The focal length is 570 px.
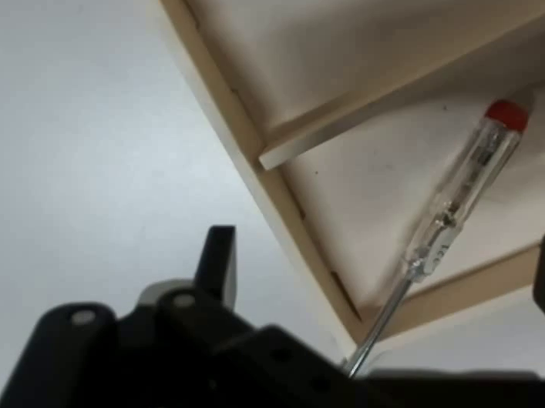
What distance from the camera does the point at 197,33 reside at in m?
0.213

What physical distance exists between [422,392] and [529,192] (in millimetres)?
157

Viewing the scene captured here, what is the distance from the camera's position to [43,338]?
102mm

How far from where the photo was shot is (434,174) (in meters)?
0.226

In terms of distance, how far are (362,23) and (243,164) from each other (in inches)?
2.71

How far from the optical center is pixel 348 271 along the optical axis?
0.245 metres

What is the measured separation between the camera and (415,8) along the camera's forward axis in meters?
0.205

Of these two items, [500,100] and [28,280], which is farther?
[28,280]

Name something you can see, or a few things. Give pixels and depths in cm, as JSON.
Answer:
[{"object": "screwdriver", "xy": [459, 202], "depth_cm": 21.5}]

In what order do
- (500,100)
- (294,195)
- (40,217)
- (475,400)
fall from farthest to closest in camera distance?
(40,217) → (294,195) → (500,100) → (475,400)

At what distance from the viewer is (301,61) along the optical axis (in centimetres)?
21.6

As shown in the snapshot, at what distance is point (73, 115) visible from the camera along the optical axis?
0.237 meters

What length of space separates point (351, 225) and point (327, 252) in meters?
0.016

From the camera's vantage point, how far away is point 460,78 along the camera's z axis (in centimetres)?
21.1

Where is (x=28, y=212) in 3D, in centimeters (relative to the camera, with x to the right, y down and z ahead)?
(-10.9, 0.3, 25.6)

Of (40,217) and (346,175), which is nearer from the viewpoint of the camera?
(346,175)

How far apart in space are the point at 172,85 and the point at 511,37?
13.0cm

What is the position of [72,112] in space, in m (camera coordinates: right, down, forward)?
(-0.083, -0.039, 0.236)
